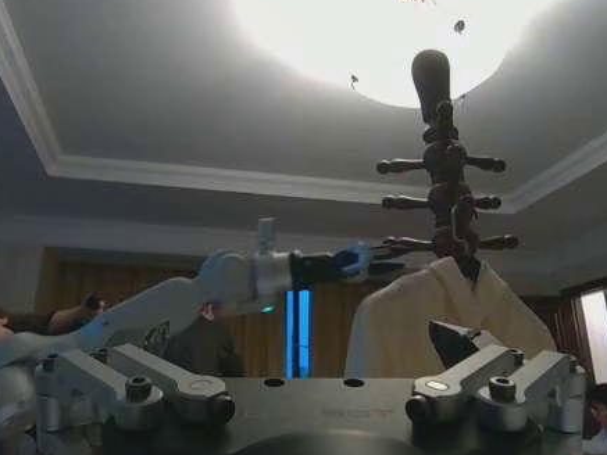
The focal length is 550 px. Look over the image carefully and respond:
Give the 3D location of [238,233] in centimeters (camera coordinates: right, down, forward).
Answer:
(-56.4, 5.1, 464.7)

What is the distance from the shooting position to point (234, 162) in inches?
143.46

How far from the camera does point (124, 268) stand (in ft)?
15.905

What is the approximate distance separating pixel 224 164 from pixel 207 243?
1.076m

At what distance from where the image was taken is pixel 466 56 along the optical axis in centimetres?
198.1

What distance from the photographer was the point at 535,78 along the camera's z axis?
2753mm

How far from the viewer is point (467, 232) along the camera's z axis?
1.026 metres

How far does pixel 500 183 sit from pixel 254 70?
2.216 metres

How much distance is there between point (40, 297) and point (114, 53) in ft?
8.316

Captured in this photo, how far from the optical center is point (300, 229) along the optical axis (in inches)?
181.11

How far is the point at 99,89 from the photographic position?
2.781m

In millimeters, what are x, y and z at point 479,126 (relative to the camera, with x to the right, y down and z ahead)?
(1033, -595, 3224)

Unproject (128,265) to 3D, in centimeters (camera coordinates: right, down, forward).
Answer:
(-156.3, 33.9, 477.7)

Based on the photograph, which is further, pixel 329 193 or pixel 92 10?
pixel 329 193

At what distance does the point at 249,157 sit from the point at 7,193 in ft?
6.066

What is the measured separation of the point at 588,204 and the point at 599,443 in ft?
5.436

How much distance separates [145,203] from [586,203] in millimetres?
3254

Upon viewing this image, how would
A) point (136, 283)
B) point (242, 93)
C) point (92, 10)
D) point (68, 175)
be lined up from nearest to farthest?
point (92, 10), point (242, 93), point (68, 175), point (136, 283)

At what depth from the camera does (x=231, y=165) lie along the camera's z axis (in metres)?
3.669

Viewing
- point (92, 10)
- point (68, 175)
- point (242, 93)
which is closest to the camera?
point (92, 10)

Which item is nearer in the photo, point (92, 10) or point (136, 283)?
point (92, 10)

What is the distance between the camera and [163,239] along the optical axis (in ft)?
14.758

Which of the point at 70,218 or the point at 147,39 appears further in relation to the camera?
the point at 70,218
